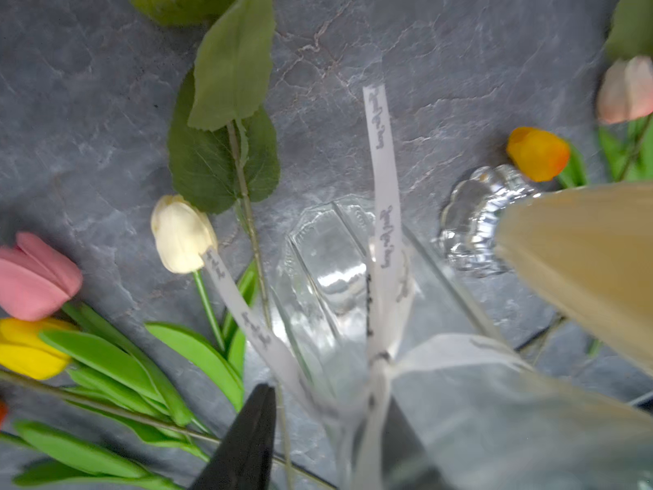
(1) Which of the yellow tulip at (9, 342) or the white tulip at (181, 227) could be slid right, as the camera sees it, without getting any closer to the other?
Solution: the white tulip
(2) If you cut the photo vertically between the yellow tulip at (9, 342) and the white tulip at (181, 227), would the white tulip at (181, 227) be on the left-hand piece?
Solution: no
